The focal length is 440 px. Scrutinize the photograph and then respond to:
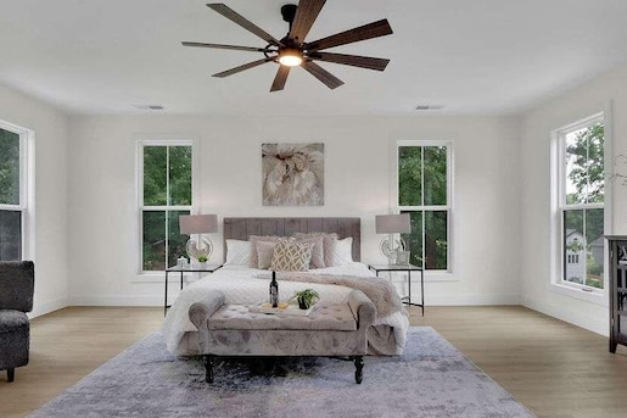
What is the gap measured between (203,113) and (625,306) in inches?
210

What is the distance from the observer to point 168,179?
6388mm

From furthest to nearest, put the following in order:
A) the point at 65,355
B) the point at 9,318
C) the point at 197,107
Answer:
1. the point at 197,107
2. the point at 65,355
3. the point at 9,318

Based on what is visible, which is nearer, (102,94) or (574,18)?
(574,18)

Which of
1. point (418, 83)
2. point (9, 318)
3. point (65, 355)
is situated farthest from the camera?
point (418, 83)

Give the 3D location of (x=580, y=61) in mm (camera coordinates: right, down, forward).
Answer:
(2564, -1414, 4286)

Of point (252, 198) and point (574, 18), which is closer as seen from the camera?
point (574, 18)

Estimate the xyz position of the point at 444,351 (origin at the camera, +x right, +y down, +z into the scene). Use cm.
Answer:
(120, 131, 399)

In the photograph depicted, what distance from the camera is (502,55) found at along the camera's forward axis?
13.5 ft

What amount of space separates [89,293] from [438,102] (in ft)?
17.9

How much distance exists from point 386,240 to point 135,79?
12.5ft

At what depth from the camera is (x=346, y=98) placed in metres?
5.42

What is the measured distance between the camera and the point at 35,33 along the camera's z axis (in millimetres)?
3598

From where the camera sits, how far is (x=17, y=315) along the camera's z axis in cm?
338

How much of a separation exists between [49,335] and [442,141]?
5.55m

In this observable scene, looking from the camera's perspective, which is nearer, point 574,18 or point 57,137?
point 574,18

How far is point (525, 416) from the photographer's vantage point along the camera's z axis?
104 inches

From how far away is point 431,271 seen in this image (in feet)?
21.0

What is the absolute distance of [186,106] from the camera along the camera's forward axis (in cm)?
581

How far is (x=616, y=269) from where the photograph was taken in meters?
3.98

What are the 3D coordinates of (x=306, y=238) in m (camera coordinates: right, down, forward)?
(-0.10, 0.38, 5.65)

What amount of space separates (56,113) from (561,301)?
701 cm

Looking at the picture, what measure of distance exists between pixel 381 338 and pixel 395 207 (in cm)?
281
